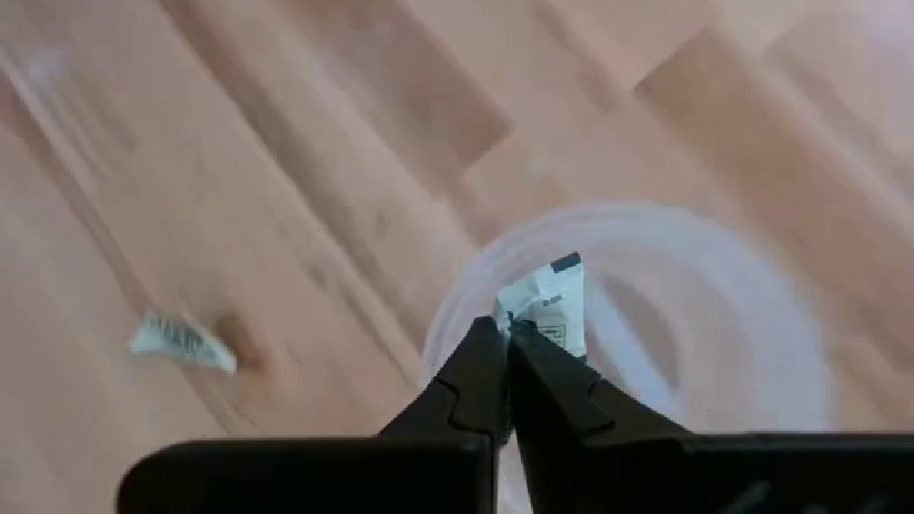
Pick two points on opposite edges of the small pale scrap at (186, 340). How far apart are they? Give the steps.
True span ≈ 1.9 cm
Endpoints: (182, 360), (190, 321)
Apparent span = √((190 − 182)² + (360 − 321)²) = 40 px
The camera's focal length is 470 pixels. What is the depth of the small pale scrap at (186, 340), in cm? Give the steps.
Depth = focal length × true span / apparent span = 470 × 1.9 / 40 = 22.3 cm
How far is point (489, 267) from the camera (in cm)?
18.8
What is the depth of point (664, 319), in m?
0.173
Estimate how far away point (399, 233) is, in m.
0.198
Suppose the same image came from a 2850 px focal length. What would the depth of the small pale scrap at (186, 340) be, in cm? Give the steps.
Depth = focal length × true span / apparent span = 2850 × 1.9 / 40 = 135.4 cm
